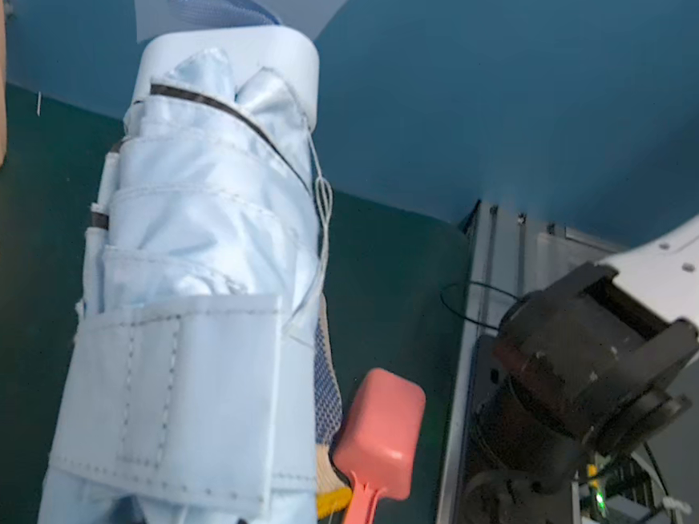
Tell me the distance between the camera and the spot at [434, 131]. No need to be exact.
0.60 metres
depth from camera for the spot at [184, 268]
No need to be exact.
0.10 metres
Is the camera closer to the spot at [593, 173] than to the spot at [369, 337]?
No
